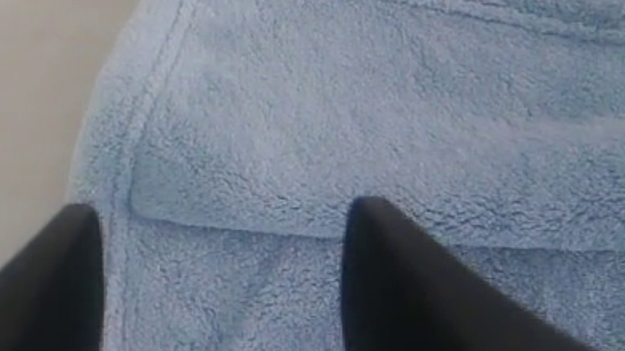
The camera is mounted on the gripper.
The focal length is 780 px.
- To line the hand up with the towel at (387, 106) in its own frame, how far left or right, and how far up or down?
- right 0.061 m, down 0.041 m
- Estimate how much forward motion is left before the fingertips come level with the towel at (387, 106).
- about 0.176 m
